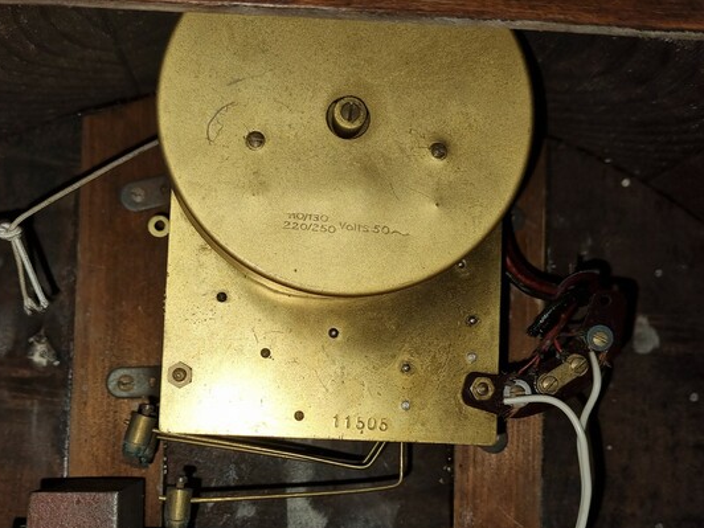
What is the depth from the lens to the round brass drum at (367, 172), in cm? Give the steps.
Opposite edges: (158, 139), (533, 139)
Actual size across the view ≈ 9.0 cm
Apparent size = 533 − 158 = 375 px
Focal length ≈ 850 px
Depth = focal length × actual size / apparent size = 850 × 9.0 / 375 = 20.4 cm
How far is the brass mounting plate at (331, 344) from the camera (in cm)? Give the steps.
Opposite edges: (163, 321), (501, 321)
Actual size across the view ≈ 8.7 cm
Apparent size = 501 − 163 = 338 px
Depth = focal length × actual size / apparent size = 850 × 8.7 / 338 = 21.9 cm
